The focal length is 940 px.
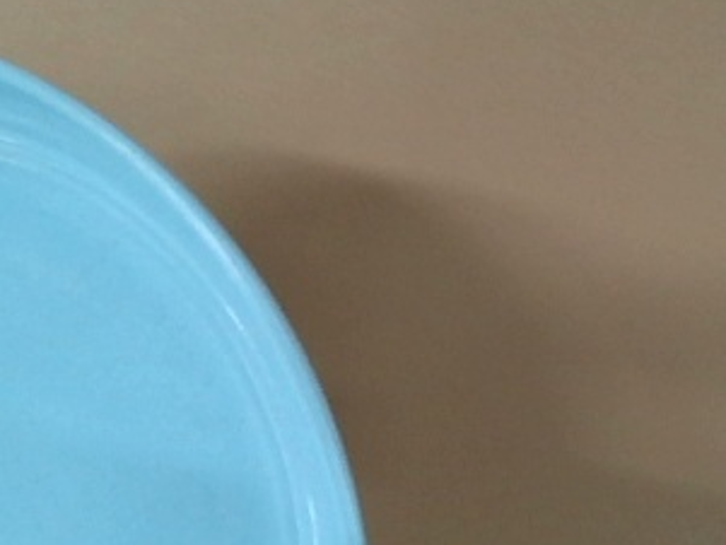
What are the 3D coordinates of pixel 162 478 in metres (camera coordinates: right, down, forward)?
(-0.037, 0.038, 0.174)

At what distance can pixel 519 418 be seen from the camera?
0.920 ft

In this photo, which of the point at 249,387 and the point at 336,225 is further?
the point at 336,225

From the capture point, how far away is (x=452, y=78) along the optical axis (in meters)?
0.269

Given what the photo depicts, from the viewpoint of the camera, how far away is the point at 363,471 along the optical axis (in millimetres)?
295

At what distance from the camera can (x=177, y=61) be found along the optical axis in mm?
288

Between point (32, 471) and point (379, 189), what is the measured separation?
13.5cm

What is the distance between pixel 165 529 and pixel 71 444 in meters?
0.024

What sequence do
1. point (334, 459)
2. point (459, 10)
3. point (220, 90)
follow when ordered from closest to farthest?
point (334, 459) < point (459, 10) < point (220, 90)

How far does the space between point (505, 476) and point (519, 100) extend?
11.4 centimetres

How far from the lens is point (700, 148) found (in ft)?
0.842

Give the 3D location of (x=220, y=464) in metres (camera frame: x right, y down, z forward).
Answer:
(-0.025, 0.035, 0.170)

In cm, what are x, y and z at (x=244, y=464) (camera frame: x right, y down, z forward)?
(-2.1, 3.4, 16.9)

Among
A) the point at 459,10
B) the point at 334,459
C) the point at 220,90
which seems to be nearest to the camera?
the point at 334,459

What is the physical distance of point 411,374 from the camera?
0.939 feet

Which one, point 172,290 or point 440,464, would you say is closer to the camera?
point 172,290

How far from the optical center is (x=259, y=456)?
167 millimetres

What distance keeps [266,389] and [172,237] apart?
3.0 centimetres

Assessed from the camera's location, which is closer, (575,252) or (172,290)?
(172,290)

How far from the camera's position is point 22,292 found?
0.568 ft

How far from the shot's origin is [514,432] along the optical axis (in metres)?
0.281

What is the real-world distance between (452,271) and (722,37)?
0.101 m

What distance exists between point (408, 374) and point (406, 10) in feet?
0.355
